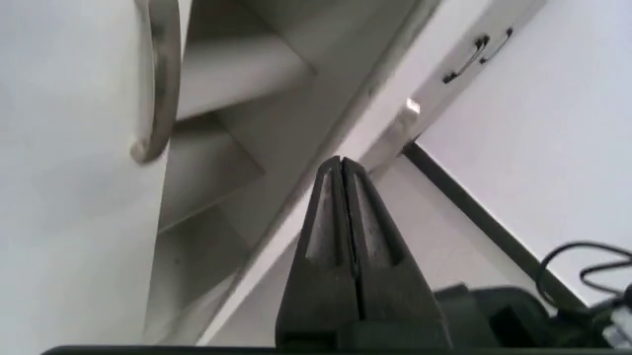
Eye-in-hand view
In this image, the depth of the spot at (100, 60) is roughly 13.8 centimetres.
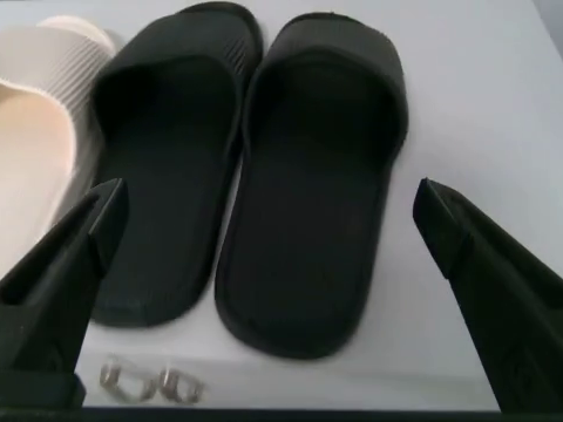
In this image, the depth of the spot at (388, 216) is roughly 24.3 centimetres.
